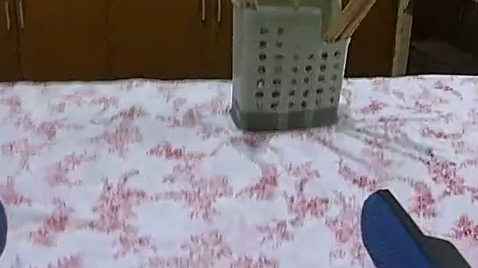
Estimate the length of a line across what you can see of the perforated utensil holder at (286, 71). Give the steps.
Physical span ≈ 13.2 cm
Edges: (232, 62), (345, 64)
Span in the image = √((345 - 232)² + (64 - 62)²) = 113 px
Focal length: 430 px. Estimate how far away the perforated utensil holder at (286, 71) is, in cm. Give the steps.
Distance from the camera = focal length · physical span / span in the image = 430 · 13.2 / 113 = 50.2 cm
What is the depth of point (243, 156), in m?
0.436
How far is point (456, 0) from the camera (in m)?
1.627
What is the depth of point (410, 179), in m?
0.382
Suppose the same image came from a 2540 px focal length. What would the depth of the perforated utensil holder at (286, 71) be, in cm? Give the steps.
Distance from the camera = focal length · physical span / span in the image = 2540 · 13.2 / 113 = 296.7 cm
